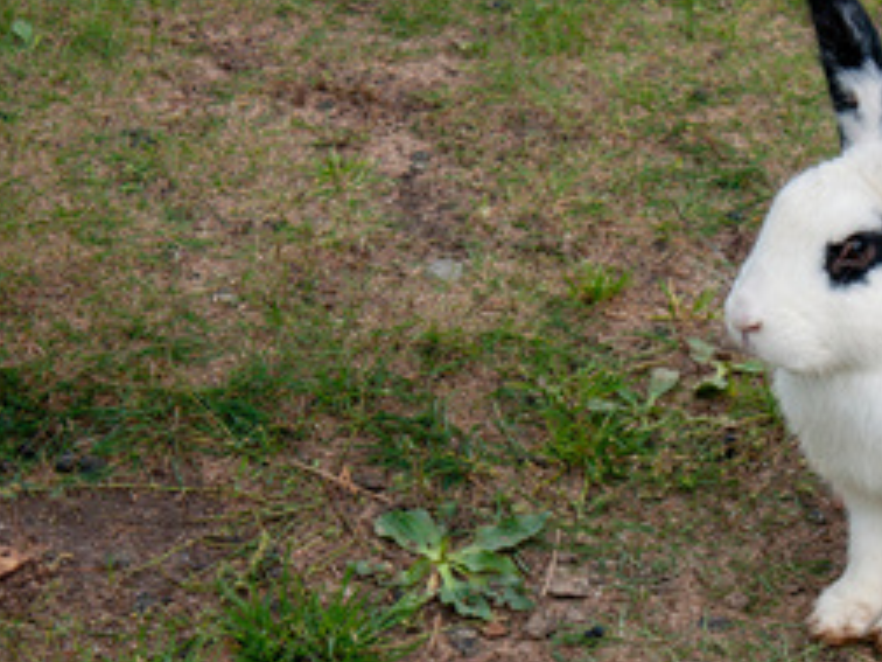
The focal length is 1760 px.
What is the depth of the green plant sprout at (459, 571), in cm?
342.2
